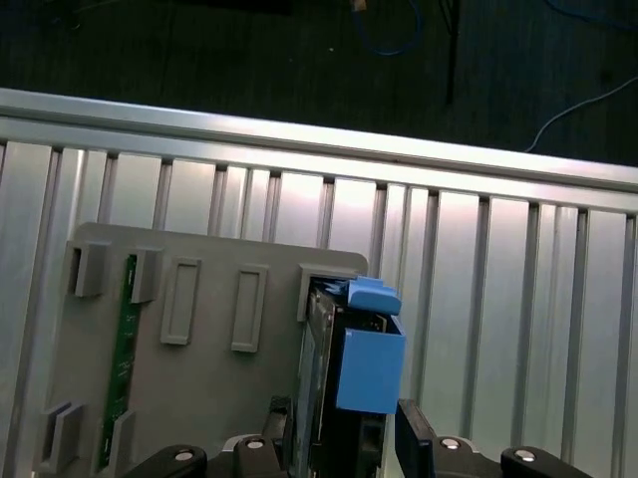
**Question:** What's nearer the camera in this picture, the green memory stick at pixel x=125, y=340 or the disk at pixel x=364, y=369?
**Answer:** The disk is closer to the camera.

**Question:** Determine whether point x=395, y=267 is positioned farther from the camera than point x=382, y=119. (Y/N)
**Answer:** N

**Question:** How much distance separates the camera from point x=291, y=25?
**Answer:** Around 1.111 meters.

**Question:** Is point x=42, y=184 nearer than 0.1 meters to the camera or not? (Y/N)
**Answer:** N

